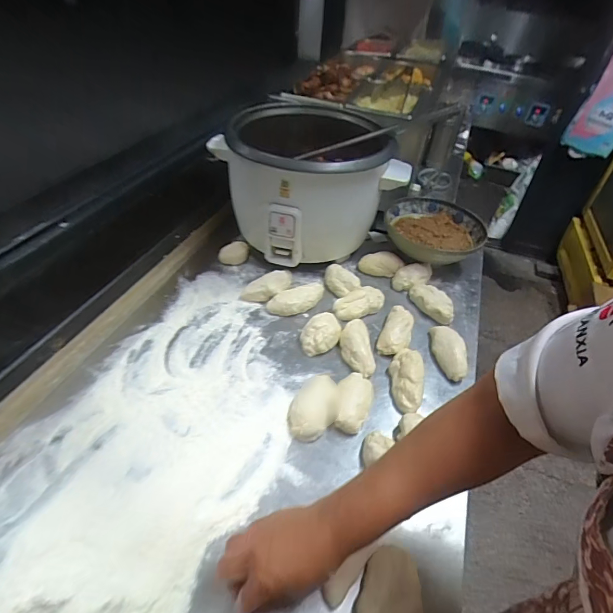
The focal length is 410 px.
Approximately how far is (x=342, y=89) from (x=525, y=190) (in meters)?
2.021

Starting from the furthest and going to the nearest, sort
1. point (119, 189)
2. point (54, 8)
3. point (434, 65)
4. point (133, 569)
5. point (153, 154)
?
1. point (434, 65)
2. point (119, 189)
3. point (153, 154)
4. point (54, 8)
5. point (133, 569)

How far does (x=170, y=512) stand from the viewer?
0.480 m

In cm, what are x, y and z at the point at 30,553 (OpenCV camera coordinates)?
(-29.7, 26.7, 43.7)

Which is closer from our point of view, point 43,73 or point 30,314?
point 30,314

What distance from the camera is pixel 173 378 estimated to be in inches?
24.97

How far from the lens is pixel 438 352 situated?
701 millimetres

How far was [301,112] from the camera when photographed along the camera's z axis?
2.902ft

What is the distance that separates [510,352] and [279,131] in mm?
785

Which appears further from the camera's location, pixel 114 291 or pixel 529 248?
pixel 529 248

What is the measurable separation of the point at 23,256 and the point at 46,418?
253 mm

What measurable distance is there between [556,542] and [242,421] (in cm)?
120.7

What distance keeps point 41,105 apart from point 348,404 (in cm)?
89.4

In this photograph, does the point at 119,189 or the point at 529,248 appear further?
the point at 529,248

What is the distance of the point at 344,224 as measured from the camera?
81.3cm

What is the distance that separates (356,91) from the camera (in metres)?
0.976

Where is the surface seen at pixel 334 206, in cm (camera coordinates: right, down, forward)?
(5.4, -18.9, 76.8)

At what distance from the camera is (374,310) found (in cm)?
77.5

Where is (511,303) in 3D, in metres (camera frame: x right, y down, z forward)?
(1.085, -0.015, 2.148)

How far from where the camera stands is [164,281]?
31.28 inches

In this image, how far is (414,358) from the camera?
2.162ft

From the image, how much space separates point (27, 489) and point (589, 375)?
1.972ft

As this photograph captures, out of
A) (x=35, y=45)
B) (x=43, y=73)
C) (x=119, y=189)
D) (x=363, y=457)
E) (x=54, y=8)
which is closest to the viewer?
(x=363, y=457)
